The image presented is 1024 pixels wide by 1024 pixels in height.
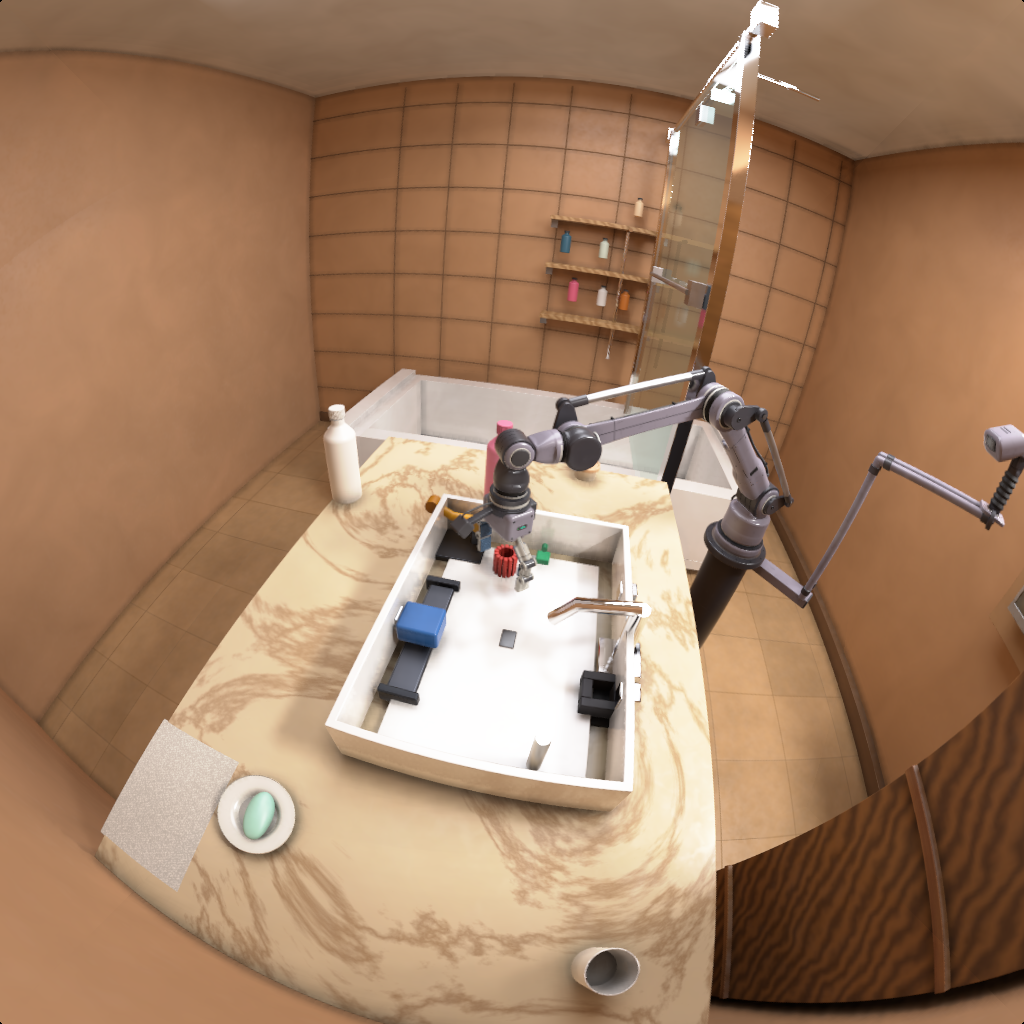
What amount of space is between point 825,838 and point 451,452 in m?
1.158

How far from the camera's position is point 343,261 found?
254.4cm

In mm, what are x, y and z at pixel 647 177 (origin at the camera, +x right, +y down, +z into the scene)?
(802, -1979, 1959)

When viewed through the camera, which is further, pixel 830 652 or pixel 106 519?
pixel 830 652

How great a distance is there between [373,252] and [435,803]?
305.9 cm

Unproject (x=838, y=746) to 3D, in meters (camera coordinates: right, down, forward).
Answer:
(1.430, 1.027, 1.334)

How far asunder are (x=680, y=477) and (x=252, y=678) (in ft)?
9.113

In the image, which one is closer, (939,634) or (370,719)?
(370,719)

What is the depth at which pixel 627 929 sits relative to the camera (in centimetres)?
32.3

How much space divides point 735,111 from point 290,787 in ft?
5.635

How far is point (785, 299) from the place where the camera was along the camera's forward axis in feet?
7.173

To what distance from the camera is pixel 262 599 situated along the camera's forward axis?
67.8cm

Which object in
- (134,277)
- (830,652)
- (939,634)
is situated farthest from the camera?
(830,652)

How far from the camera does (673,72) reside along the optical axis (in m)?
1.294

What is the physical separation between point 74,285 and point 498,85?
8.182ft

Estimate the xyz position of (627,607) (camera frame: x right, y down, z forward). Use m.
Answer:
(0.158, 0.131, 0.572)

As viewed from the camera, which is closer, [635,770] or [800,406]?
[635,770]

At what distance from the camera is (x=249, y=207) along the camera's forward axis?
5.869ft

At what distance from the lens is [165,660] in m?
1.406

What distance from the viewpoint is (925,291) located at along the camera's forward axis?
1.188 meters

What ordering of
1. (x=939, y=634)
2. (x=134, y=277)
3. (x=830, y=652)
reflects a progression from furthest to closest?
(x=830, y=652)
(x=134, y=277)
(x=939, y=634)

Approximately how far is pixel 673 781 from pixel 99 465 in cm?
232.0

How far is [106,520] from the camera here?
1.414 meters
